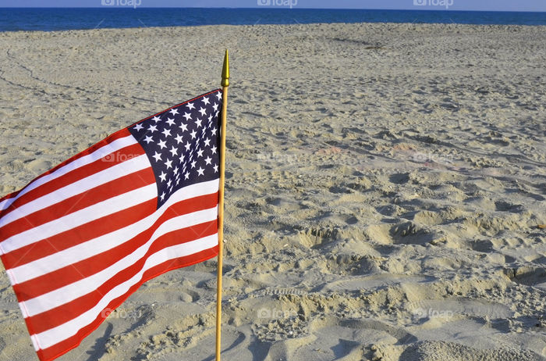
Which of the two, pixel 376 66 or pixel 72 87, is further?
pixel 376 66

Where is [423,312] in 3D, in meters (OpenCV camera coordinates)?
(0.82, 0.72, 3.31)

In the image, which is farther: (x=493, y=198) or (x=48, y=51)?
(x=48, y=51)

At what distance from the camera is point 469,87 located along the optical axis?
10927mm

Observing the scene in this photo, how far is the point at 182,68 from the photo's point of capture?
14107mm

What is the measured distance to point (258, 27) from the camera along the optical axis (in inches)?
1018

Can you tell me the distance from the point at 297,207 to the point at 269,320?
66.7 inches

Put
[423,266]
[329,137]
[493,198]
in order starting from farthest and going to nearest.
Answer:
1. [329,137]
2. [493,198]
3. [423,266]

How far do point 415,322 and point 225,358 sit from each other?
1.04m

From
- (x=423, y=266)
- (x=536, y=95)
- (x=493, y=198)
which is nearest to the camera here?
(x=423, y=266)

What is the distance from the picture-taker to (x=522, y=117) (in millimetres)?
8232

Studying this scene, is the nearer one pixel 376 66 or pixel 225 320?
pixel 225 320

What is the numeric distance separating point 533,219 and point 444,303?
5.18 ft

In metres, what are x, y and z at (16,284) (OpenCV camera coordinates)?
(-0.98, 0.40, 2.28)

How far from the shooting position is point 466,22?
5773cm

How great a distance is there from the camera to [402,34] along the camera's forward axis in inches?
902

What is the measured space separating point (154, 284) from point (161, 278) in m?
0.09

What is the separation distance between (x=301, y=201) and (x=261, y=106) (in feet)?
14.6

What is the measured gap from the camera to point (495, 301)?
3.41 m

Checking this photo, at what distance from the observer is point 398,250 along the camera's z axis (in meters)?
4.05

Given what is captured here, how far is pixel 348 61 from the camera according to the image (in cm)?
1568

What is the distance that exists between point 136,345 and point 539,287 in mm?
2315

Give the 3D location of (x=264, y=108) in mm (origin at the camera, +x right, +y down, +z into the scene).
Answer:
(-137, -1090, 9055)
